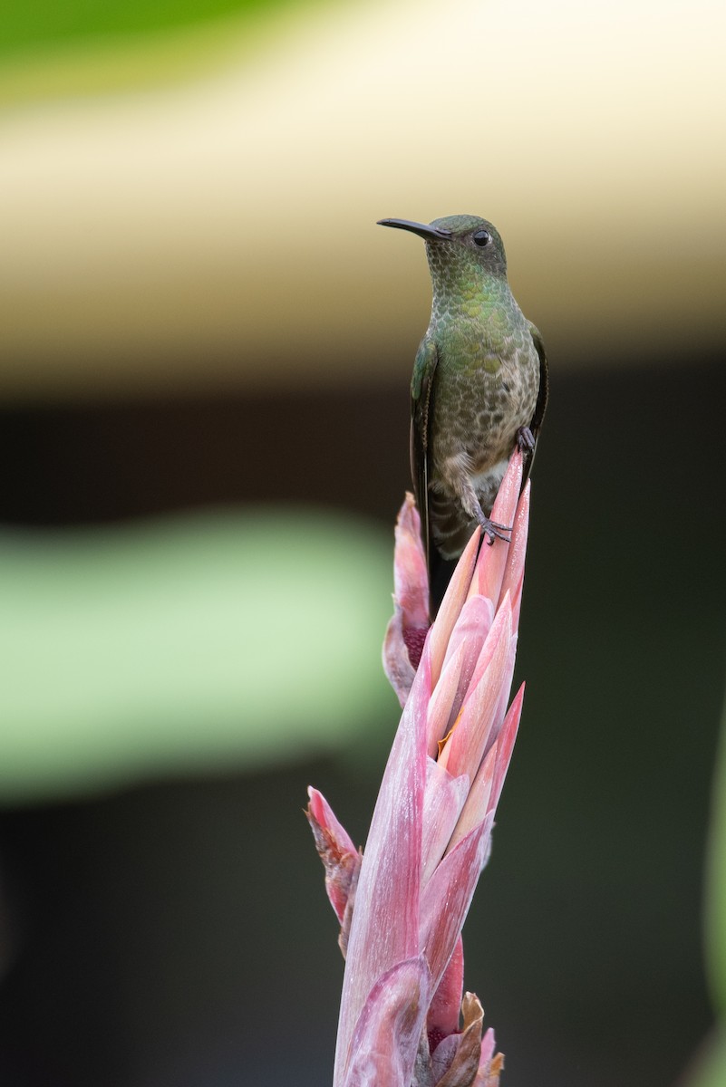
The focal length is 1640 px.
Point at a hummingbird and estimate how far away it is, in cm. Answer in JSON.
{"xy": [469, 388], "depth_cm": 36.2}
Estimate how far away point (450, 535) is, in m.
0.386
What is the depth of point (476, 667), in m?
0.272
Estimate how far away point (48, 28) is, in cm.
32.8
